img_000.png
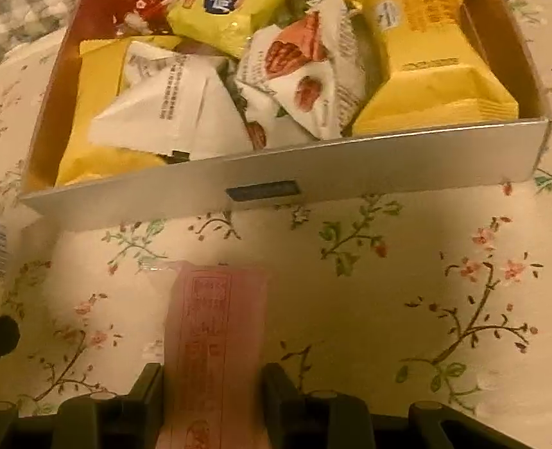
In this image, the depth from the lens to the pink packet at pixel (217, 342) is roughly 13.5 centimetres.
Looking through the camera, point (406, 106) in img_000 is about 19.6 centimetres away.
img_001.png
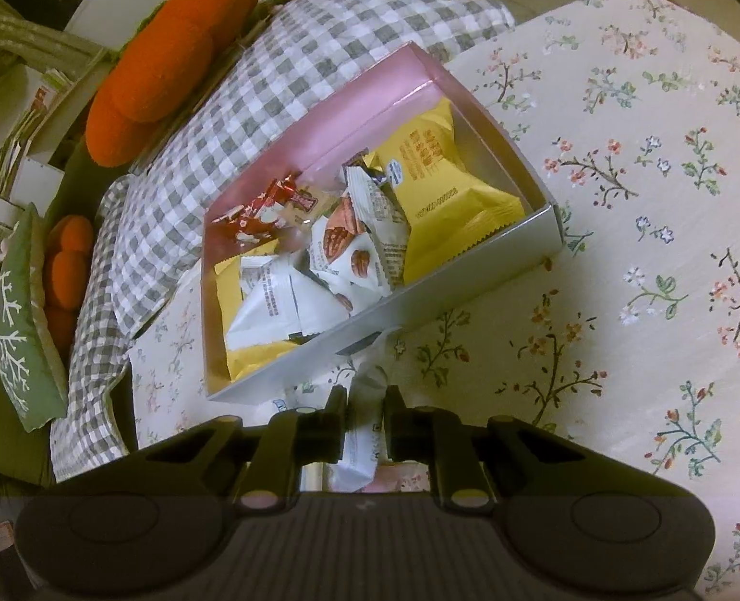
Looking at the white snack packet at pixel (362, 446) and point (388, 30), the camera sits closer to the white snack packet at pixel (362, 446).
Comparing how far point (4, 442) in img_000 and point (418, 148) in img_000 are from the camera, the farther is point (418, 148) in img_000.
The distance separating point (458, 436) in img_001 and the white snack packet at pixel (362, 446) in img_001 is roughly 5.3 centimetres.
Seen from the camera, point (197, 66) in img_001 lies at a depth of 31.4 centimetres.
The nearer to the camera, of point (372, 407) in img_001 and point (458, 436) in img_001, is point (458, 436) in img_001.
